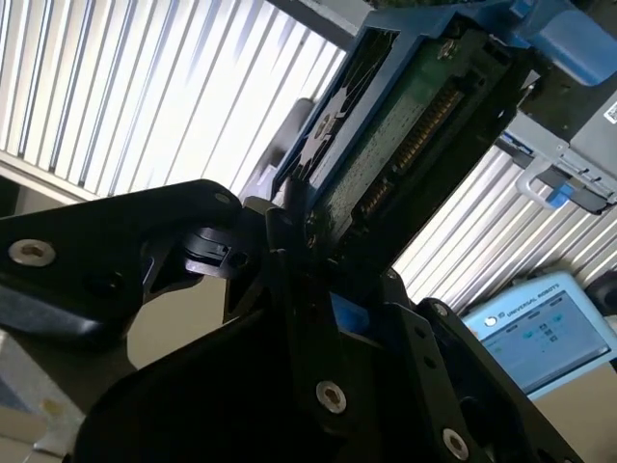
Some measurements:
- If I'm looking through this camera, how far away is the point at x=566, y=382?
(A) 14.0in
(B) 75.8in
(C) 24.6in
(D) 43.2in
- C
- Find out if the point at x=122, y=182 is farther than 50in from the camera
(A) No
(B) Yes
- A
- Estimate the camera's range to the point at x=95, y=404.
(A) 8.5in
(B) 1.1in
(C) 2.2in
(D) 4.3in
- C
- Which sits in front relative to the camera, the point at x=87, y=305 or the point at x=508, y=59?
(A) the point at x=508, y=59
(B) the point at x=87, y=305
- B
